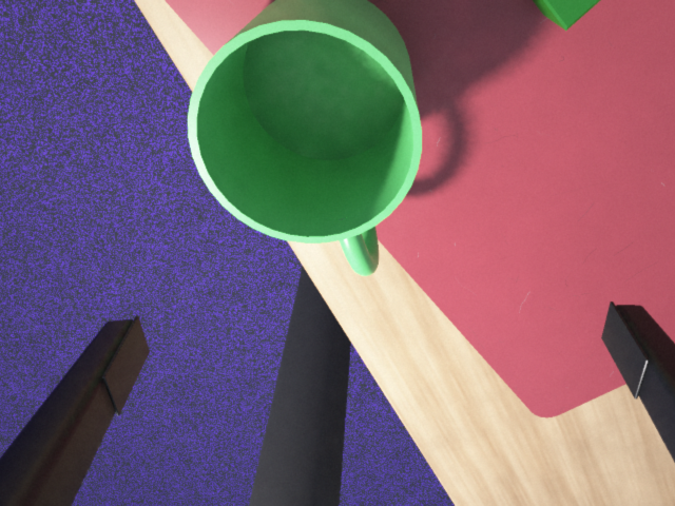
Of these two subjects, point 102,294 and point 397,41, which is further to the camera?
point 102,294

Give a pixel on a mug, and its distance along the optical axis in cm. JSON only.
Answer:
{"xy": [310, 124], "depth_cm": 27.5}

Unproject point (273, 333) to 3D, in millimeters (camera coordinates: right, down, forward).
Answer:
(-157, 202, 1417)

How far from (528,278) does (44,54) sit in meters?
1.081

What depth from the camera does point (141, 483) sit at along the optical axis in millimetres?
1773

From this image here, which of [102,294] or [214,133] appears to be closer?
[214,133]

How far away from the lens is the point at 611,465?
0.401 meters

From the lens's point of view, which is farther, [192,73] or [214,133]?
[192,73]

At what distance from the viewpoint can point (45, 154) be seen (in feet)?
3.932

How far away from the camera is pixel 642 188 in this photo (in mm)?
283

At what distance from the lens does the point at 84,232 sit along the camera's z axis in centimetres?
129.4

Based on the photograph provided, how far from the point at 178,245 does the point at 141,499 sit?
3.228ft

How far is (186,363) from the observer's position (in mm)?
1489

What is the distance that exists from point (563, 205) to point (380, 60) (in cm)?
15.8

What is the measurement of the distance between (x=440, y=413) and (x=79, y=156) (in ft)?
3.464

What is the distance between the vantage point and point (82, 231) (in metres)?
1.293

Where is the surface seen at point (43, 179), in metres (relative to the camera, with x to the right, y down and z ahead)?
(-0.616, -0.154, 1.230)

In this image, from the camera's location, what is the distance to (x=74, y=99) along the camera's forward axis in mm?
1131
